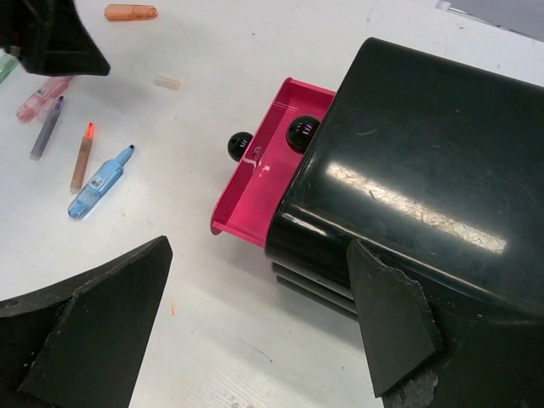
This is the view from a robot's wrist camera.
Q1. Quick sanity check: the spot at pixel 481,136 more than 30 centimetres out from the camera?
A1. No

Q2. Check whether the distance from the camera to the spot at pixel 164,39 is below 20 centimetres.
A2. No

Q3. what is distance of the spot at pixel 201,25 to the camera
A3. About 52.0 centimetres

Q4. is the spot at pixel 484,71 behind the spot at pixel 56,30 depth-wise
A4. No

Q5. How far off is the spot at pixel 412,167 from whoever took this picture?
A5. About 20.6 centimetres

